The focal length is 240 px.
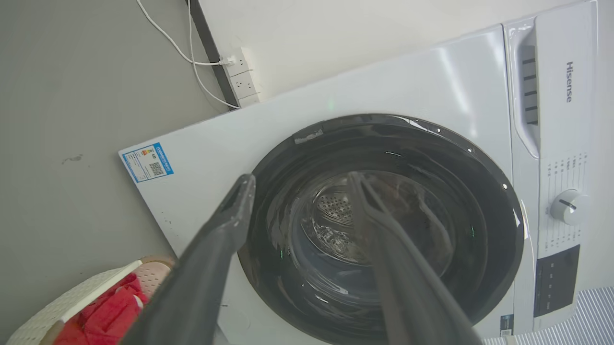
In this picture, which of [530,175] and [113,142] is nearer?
[530,175]

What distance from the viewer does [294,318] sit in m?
0.501

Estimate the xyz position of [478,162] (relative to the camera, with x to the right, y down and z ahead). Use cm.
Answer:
(24.6, -0.4, 33.2)

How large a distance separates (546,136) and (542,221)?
0.161m

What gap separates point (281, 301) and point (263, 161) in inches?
12.17

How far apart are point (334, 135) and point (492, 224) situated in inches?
11.28

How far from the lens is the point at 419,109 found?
1.153 feet

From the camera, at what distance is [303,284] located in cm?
50.6

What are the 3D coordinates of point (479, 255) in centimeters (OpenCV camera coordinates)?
(29.2, 15.3, 39.0)

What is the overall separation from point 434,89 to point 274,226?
36.5 centimetres

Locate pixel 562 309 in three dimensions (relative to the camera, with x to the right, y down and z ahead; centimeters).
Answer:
(53.7, 30.3, 45.6)

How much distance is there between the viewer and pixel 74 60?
19.26 inches

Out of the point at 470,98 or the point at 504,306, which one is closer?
the point at 470,98

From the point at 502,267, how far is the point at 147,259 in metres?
0.603

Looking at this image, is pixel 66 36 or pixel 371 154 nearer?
pixel 371 154

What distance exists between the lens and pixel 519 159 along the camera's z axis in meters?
0.360

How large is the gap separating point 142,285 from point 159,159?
25.2 centimetres

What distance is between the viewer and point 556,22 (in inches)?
11.36

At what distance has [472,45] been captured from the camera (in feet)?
1.029

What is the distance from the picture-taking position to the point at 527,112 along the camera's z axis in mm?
334

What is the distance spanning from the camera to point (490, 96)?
33.0cm
